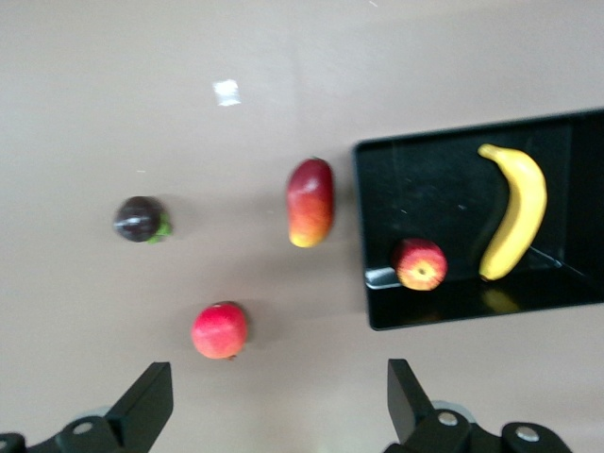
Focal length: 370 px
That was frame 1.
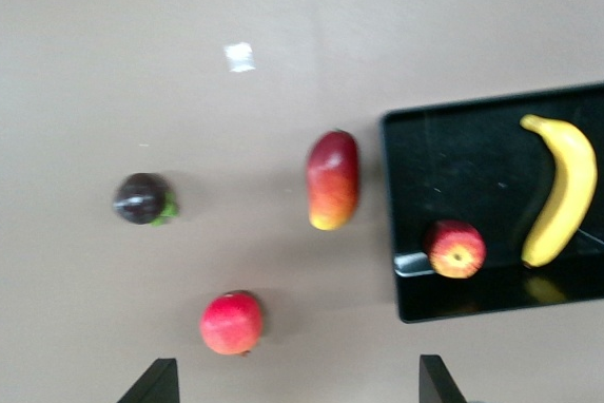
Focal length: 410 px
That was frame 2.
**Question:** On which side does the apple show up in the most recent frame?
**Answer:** right

